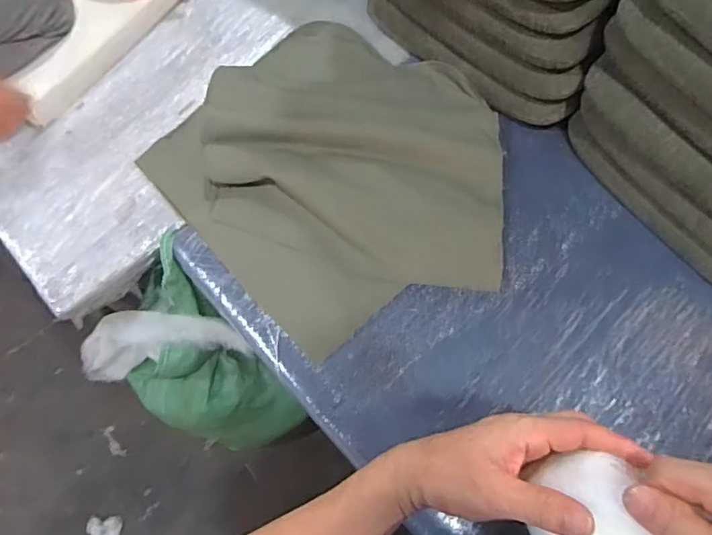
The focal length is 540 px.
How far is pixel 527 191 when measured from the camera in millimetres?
896

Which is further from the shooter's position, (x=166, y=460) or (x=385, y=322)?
(x=166, y=460)

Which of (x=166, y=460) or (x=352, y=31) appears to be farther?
(x=166, y=460)

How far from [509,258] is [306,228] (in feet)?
1.07

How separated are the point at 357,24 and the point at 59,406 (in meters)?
1.29

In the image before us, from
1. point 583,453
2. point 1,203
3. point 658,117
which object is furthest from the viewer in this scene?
point 1,203

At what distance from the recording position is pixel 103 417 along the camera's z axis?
152.0 cm

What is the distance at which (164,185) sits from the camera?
910 mm

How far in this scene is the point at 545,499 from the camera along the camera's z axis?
0.34 meters

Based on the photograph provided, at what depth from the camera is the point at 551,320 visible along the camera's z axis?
829mm

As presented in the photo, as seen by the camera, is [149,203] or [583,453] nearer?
[583,453]

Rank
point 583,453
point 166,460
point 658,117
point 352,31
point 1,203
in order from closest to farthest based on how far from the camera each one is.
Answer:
point 583,453
point 658,117
point 1,203
point 352,31
point 166,460

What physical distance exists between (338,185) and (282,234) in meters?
0.12

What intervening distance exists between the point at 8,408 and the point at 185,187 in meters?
1.04

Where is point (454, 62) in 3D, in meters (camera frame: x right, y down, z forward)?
(0.170, -0.355, 0.931)

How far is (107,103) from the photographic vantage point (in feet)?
3.21

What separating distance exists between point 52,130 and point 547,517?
99.2cm

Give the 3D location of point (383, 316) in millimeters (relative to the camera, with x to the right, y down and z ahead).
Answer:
(42, 76, 825)

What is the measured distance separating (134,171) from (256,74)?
270 mm

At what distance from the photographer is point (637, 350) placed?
0.82 m

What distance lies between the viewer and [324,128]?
0.90m

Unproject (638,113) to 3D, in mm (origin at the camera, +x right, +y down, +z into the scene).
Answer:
(391, -213, 745)

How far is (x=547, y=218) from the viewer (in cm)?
88.8
